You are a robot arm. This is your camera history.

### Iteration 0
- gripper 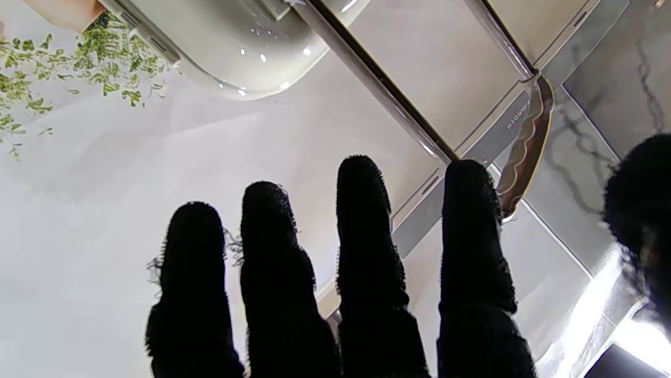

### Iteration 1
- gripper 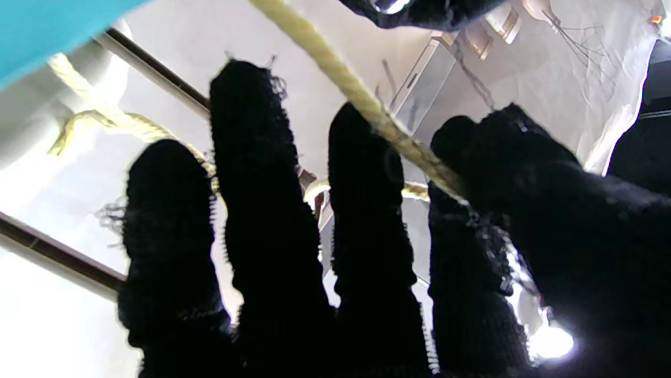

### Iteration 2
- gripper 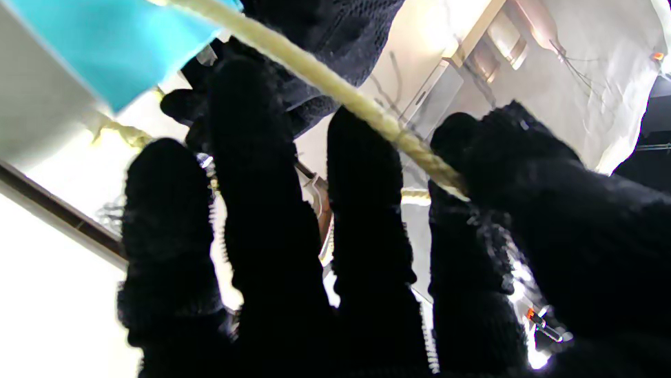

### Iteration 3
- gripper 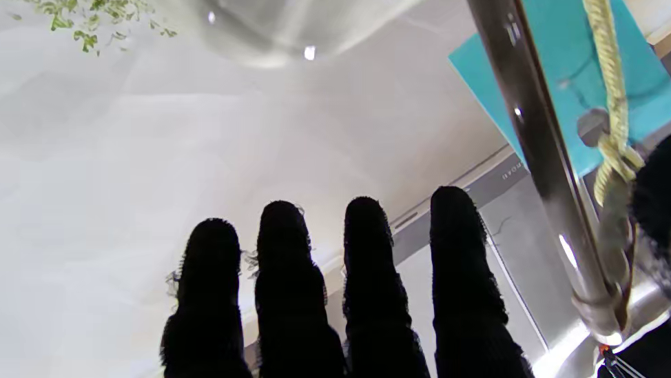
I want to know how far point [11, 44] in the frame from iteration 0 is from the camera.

about 416 millimeters

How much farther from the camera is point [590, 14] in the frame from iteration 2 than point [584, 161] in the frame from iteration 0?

194 millimeters

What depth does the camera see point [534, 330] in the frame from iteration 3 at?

about 615 millimeters

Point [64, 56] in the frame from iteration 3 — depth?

about 365 millimeters

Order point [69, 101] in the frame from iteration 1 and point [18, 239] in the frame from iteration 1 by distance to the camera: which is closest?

point [18, 239] in the frame from iteration 1

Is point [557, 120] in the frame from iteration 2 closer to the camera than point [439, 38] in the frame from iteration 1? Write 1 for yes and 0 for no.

0

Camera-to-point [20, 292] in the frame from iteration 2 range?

about 415 millimeters

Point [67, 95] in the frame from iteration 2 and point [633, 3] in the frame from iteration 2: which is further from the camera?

point [633, 3] in the frame from iteration 2

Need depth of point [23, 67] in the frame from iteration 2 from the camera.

about 190 millimeters

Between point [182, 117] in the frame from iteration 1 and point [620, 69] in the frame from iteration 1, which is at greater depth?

point [620, 69] in the frame from iteration 1

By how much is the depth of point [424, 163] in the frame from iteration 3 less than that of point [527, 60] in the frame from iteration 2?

240 millimeters

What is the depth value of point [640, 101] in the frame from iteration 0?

about 617 millimeters

